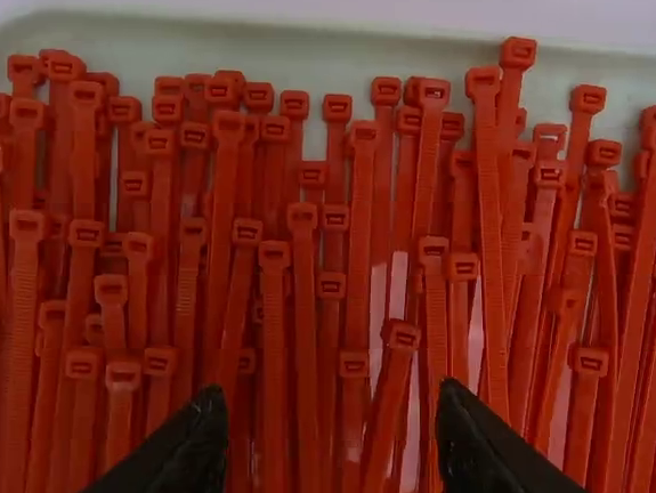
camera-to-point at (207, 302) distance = 13.4cm.
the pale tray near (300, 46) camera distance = 14.4cm.
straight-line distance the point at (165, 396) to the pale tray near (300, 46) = 11.6cm.
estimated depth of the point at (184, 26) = 14.2cm.
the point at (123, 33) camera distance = 14.2cm.
